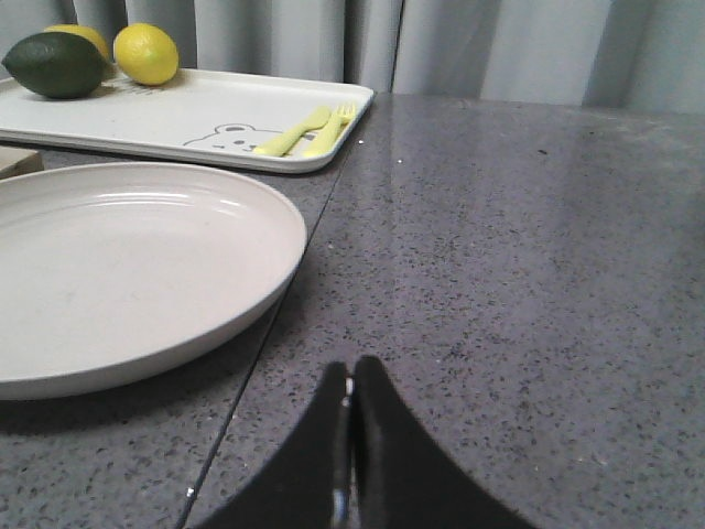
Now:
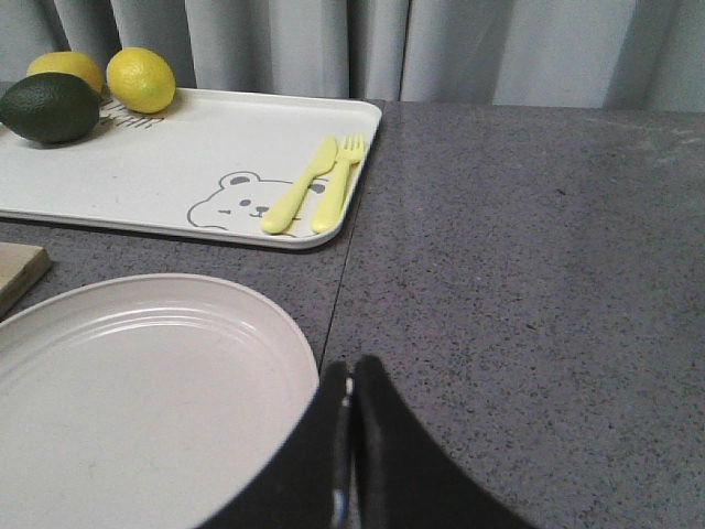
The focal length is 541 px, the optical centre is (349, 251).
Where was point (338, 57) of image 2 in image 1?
[335, 49]
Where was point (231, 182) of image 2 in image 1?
[226, 129]
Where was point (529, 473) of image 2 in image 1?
[510, 319]
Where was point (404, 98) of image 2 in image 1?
[395, 90]
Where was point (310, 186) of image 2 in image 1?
[302, 136]
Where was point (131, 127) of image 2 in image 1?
[132, 93]
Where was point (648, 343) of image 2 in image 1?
[626, 244]
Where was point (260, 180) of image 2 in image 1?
[254, 129]
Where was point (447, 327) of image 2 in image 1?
[432, 227]
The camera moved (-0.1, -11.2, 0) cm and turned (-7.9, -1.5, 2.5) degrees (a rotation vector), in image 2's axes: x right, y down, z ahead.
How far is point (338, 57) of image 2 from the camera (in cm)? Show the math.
Match in image 1: (335, 49)
Lens distortion: small
Without the rotation = (335, 49) rotated by (7.9, 1.5, -2.5) degrees = (338, -40)
Parallax in y = -40 - 57 = -97 px
Pixels from centre = -40 - 251 = -291 px
Depth = (focal length * move down - pixels from centre * move ahead) / parallax = (541 * (-11.2) - (-291) * 0) / (-97) = (-6059.2 - 0) / (-97) = -6059.2 / (-97) = 62.5 cm
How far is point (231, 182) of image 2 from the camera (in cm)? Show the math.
Match in image 1: (226, 129)
Lens distortion: small
Without the rotation = (226, 129) rotated by (7.9, 1.5, -2.5) degrees = (229, 54)
Parallax in y = 54 - 182 = -128 px
Pixels from centre = 54 - 251 = -197 px
Depth = (focal length * move down - pixels from centre * move ahead) / parallax = (541 * (-11.2) - (-197) * 0) / (-128) = (-6059.2 - 0) / (-128) = -6059.2 / (-128) = 47.3 cm
